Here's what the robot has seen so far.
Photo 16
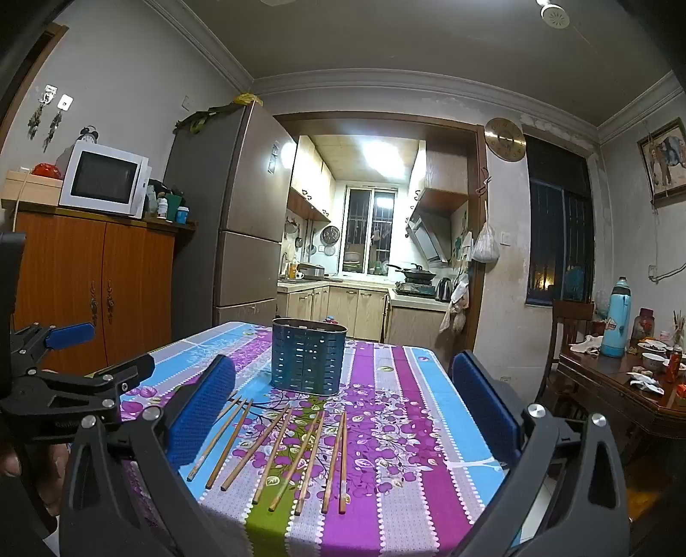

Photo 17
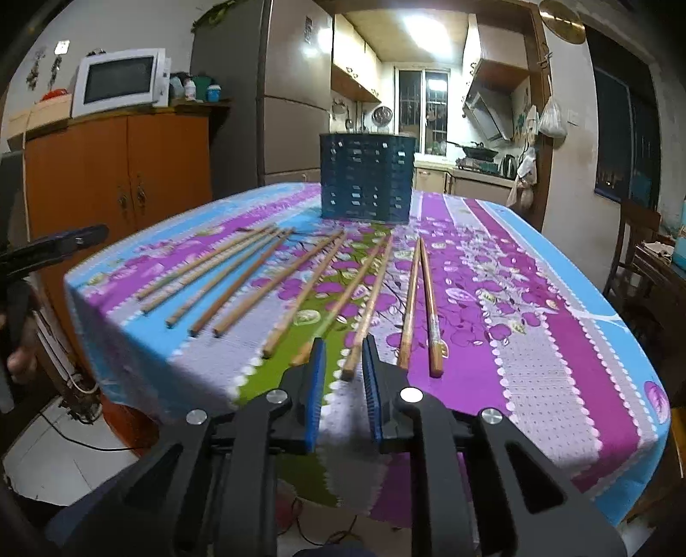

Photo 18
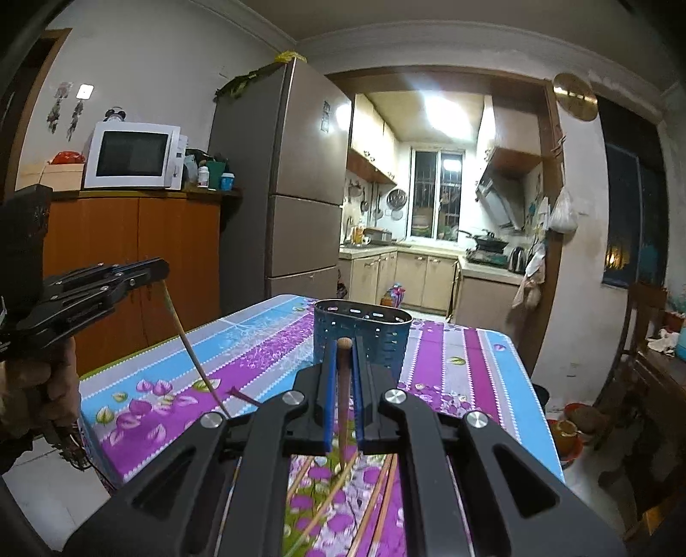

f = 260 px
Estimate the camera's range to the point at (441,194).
I'd estimate 3.42 meters.
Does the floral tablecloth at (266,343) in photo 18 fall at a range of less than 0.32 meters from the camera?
No.
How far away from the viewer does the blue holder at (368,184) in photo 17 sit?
Looks like 0.37 meters.
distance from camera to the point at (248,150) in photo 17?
Looks like 0.96 meters.
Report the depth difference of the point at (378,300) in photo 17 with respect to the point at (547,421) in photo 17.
0.11 meters, approximately.
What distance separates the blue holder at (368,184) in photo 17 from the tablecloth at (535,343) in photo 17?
About 0.31 meters apart.
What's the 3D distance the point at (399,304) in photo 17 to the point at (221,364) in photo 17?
Somewhere around 0.13 meters.
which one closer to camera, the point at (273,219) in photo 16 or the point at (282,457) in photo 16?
The point at (282,457) in photo 16, it seems.
